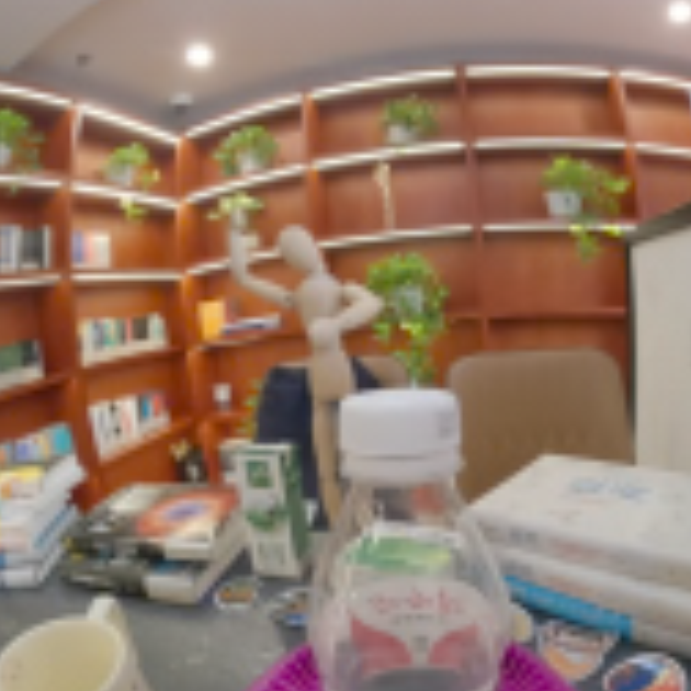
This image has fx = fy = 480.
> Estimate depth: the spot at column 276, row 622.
About 0.36 meters from the camera.
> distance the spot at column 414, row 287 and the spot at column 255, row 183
Straight line: 1.06 meters.
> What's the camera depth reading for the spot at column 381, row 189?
Approximately 2.41 meters.
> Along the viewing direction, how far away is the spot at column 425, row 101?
Roughly 2.31 meters.
